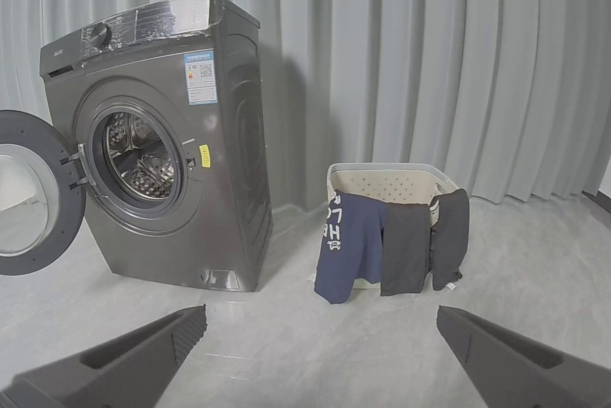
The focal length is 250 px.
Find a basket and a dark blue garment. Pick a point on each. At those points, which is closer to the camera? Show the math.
Basket: at (386, 182), depth ≈ 87.9 cm
Dark blue garment: at (351, 241), depth ≈ 63.4 cm
Compare the depths: 63.4 < 87.9
Closer: dark blue garment
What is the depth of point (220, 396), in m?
0.469
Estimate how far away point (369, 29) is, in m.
0.867
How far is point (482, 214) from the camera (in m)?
1.174
